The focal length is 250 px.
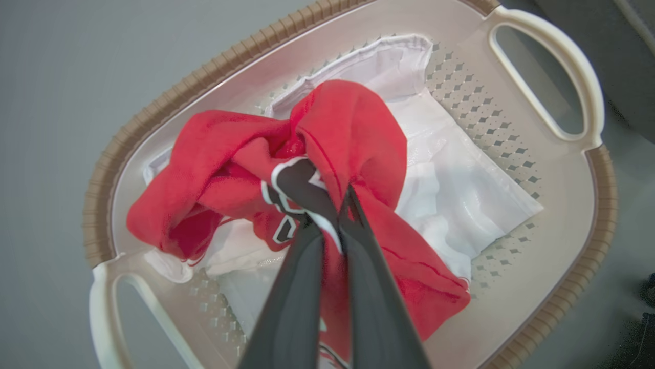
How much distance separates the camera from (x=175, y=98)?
137mm

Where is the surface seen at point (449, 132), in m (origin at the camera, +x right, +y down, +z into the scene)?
(0.120, -0.044, 0.248)

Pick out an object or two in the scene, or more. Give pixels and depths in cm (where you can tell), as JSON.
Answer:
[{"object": "clothing", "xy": [353, 123]}, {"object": "white liner", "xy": [460, 189], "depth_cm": 23.4}]

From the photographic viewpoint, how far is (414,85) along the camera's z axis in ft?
0.798

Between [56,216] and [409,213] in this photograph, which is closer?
[409,213]

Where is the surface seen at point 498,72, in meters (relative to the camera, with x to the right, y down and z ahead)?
(0.132, -0.081, 0.192)

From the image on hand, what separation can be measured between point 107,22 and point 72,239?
10.12 inches

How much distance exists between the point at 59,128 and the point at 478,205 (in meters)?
0.455

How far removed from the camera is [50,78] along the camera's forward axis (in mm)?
275

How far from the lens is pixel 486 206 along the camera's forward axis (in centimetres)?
22.6

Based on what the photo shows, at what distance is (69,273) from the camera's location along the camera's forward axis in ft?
0.840

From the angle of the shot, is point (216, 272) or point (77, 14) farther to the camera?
point (77, 14)

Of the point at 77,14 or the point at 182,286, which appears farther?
the point at 77,14

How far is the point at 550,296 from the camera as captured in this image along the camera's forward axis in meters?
0.150

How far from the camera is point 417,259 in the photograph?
114 millimetres

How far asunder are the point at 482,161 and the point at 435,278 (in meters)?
0.165

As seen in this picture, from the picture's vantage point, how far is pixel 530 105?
0.185 m

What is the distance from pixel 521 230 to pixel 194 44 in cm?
39.4
